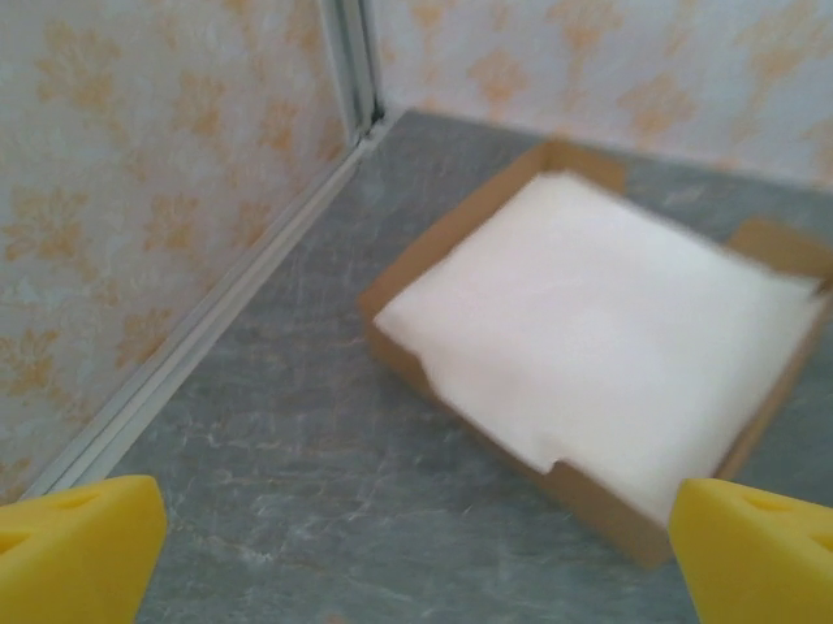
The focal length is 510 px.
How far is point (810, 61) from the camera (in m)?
0.362
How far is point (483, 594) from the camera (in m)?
0.256
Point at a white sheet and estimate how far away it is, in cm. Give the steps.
Pixel: (608, 343)
Edges: (465, 240), (746, 421)
Size in the image = √((746 - 465)² + (421 - 240)²) = 334 px
Actual size ≈ 20.1 cm
Distance = focal length × actual size / size in the image = 510 × 20.1 / 334 = 30.7 cm
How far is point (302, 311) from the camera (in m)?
0.378
